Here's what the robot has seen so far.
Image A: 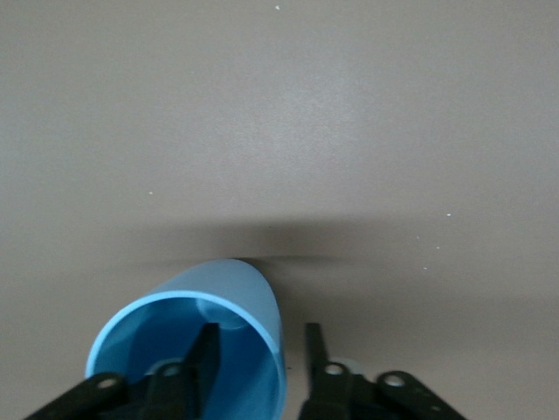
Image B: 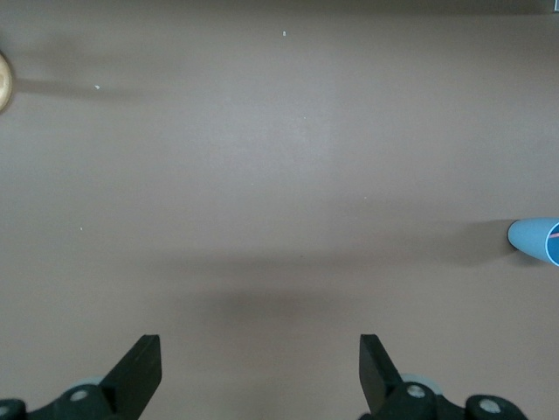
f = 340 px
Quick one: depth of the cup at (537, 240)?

54.7 cm

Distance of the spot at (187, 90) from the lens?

56.7 cm

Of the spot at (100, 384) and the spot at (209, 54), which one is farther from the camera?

The spot at (209, 54)

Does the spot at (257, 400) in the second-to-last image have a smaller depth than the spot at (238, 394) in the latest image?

Yes

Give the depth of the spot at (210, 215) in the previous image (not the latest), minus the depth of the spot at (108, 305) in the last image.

-39.5 cm

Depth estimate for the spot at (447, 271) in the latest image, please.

61.7 cm

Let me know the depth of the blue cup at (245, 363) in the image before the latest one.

18.6 cm

